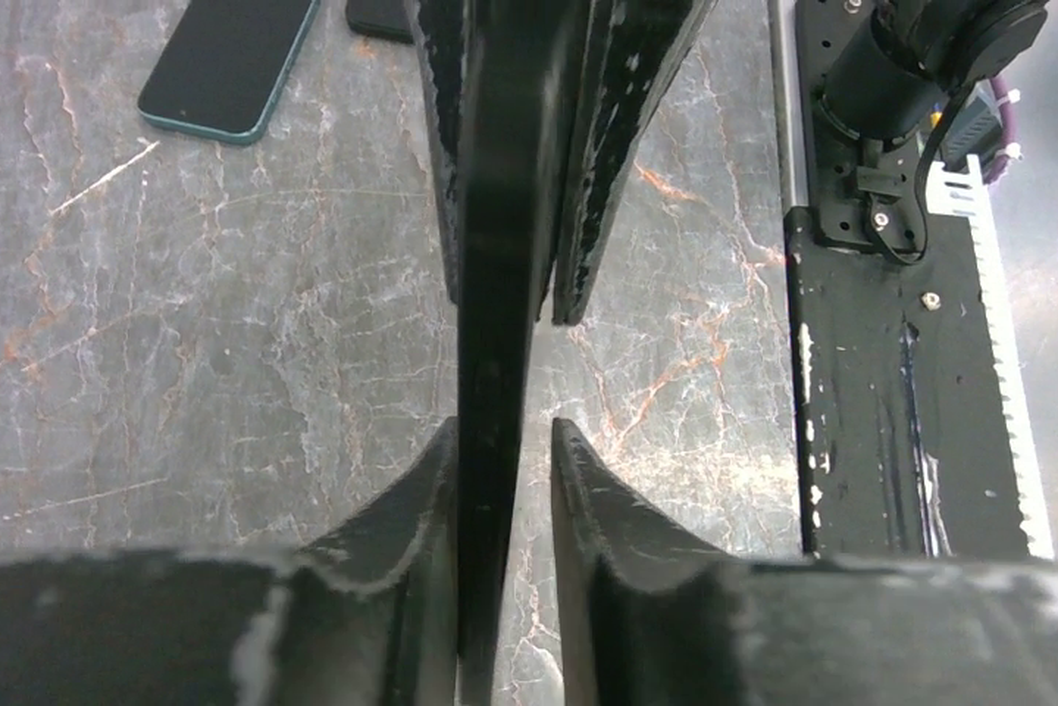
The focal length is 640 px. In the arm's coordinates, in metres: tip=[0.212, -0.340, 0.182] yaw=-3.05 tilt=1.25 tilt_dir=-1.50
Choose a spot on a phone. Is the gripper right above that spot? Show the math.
Phone: pixel (210, 91)
Where the gripper would land: (517, 434)
Offset right in the image ≈ -0.171 m
Offset up in the image ≈ 0.239 m
Image right, in the arm's axes = (cos(yaw), sin(yaw)) = (cos(-3.05), sin(-3.05)) = (-0.996, -0.091)
Image up, in the arm's axes = (-sin(yaw), cos(yaw)) = (0.091, -0.996)
Move = offset right × image right + offset up × image up = -0.171 × (-0.996, -0.091) + 0.239 × (0.091, -0.996) = (0.192, -0.222) m
New position = tip + move = (0.212, -0.340) + (0.192, -0.222) = (0.404, -0.562) m
Length of the move = √(0.192² + (-0.222)²) = 0.294 m
Lined up (within 0.02 m)? 0.294 ≥ 0.02, so no
